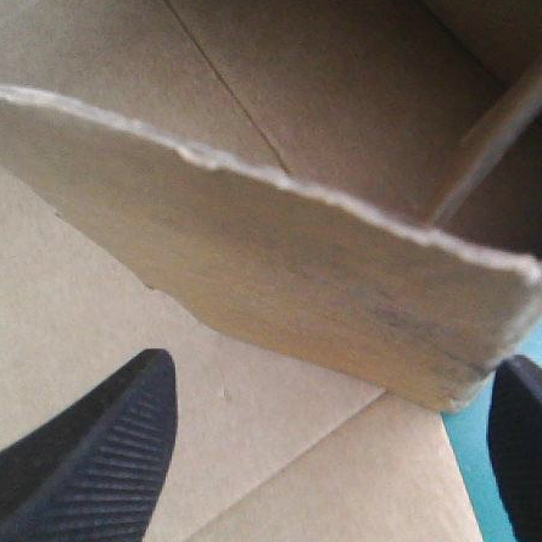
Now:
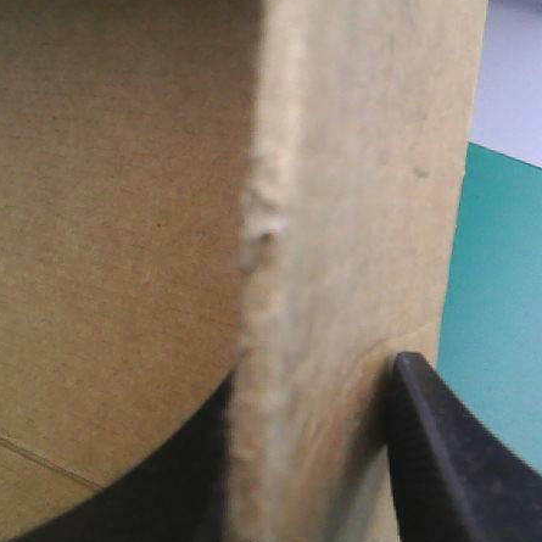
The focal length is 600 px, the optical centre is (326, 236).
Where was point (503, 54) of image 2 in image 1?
out of view
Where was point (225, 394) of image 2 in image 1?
on the gripper
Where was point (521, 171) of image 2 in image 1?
out of view
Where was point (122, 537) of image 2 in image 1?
on the gripper
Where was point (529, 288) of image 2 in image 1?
out of view
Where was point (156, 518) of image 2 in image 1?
on the gripper
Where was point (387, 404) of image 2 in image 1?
on the gripper
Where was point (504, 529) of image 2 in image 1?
on the gripper
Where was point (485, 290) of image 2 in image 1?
out of view
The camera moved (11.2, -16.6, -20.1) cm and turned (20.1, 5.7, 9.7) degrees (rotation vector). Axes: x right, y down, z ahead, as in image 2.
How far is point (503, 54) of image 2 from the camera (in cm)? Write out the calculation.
Same point in image 1: out of view, so can't triangulate
Depth ≈ 177.6 cm
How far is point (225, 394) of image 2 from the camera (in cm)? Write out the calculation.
Same point in image 1: it moves with the camera, so can't triangulate
Depth ≈ 9.7 cm
